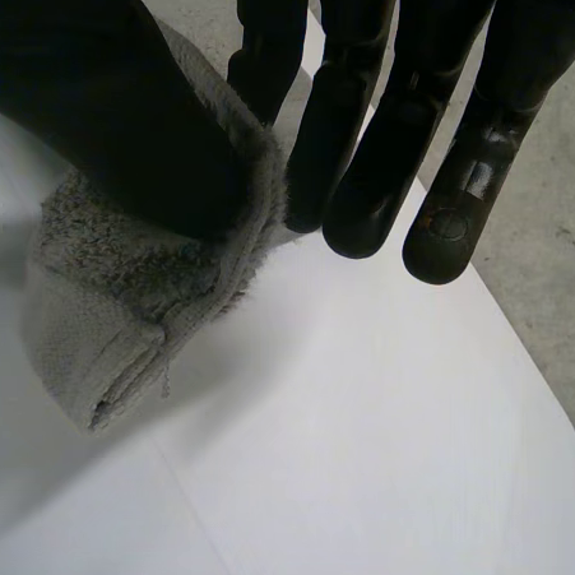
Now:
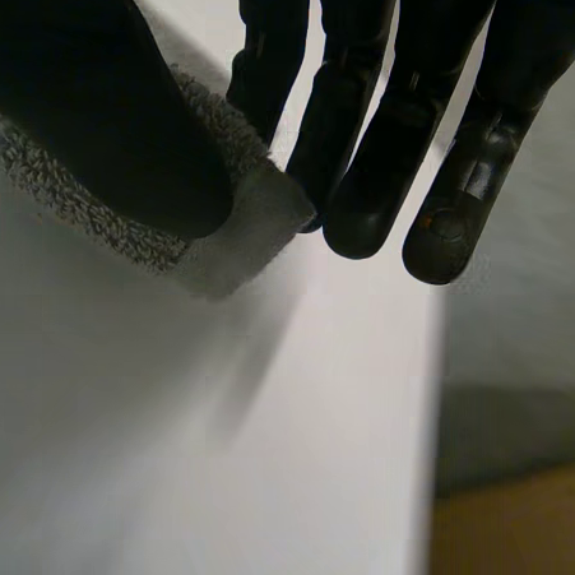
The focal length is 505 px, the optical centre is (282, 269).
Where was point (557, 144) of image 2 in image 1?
out of view
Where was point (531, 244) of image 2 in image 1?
out of view
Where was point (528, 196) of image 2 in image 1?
out of view
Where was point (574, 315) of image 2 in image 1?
out of view
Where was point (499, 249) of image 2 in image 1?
out of view
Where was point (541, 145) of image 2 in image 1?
out of view
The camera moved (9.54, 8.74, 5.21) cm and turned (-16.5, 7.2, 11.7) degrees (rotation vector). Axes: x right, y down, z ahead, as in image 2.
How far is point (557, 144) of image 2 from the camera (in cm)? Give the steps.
In image 1: out of view, so can't triangulate
Depth by eye ≈ 58.3 cm
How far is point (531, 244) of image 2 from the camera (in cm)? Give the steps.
In image 1: out of view, so can't triangulate
Depth by eye ≈ 65.5 cm
